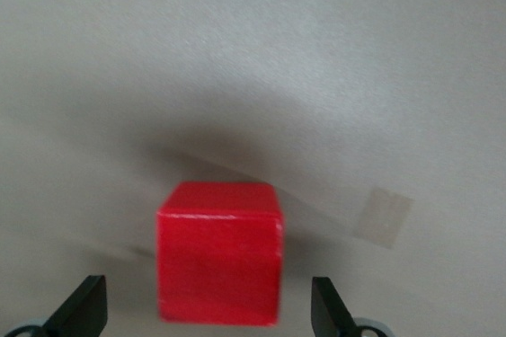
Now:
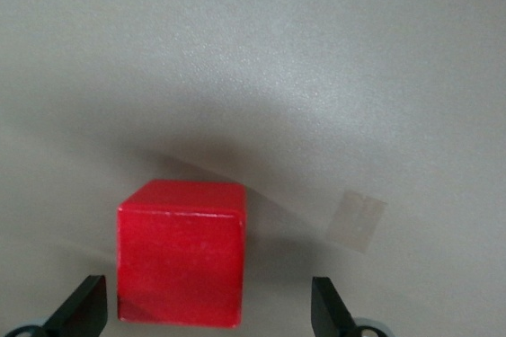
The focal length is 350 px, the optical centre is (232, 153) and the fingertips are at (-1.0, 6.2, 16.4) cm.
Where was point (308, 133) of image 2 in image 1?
[335, 132]
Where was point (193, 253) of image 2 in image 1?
[232, 255]
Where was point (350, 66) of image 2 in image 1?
[377, 65]
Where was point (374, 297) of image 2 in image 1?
[401, 293]
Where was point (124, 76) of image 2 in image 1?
[150, 79]
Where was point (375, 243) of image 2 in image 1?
[402, 239]
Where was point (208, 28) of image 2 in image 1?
[235, 30]
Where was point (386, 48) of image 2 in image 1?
[412, 46]
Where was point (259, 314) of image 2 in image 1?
[288, 311]
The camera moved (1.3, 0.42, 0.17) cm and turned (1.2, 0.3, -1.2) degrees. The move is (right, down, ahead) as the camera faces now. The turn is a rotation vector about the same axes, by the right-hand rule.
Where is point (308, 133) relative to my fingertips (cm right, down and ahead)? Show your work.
Match in image 1: (335, 132)
Lens distortion: small
Corrected for the turn = (335, 132) rotated by (-1.2, -0.3, 1.2) degrees = (333, 142)
Parallax in x = 333 - 308 = 25 px
Pixels from centre = 333 - 232 = 101 px
Depth = (focal length · move right - pixels from centre · move ahead) / parallax = (350 · 1.3 - 101 · 0.17) / 25 = (455 - 17.17) / 25 = 437.83 / 25 = 17.5 cm
Right of the camera = (x - centre x) · depth / focal length = (308 - 232) · 17.5 / 350 = 3.8 cm
Down from the camera = (y - centre y) · depth / focal length = (133 - 153) · 17.5 / 350 = -1.0 cm
From the fingertips = (right, down, depth) - fingertips = (3.8, -1.0, 17.5) - (-1.0, 6.2, 16.4) = (4.8, -7.2, 1.1) cm
Between the fingers? no
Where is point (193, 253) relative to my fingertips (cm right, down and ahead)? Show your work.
Match in image 1: (232, 255)
Lens distortion: small
Corrected for the turn = (232, 255) rotated by (-1.2, -0.3, 1.2) degrees = (228, 263)
Parallax in x = 228 - 193 = 35 px
Pixels from centre = 228 - 232 = -4 px
Depth = (focal length · move right - pixels from centre · move ahead) / parallax = (350 · 1.3 - (-4) · 0.17) / 35 = (455 - (-0.68)) / 35 = 455.68 / 35 = 13.0 cm
Right of the camera = (x - centre x) · depth / focal length = (193 - 232) · 13.0 / 350 = -1.4 cm
Down from the camera = (y - centre y) · depth / focal length = (253 - 153) · 13.0 / 350 = 3.7 cm
From the fingertips = (right, down, depth) - fingertips = (-1.4, 3.7, 13.0) - (-1.0, 6.2, 16.4) = (-0.4, -2.5, -3.4) cm
Between the fingers? no
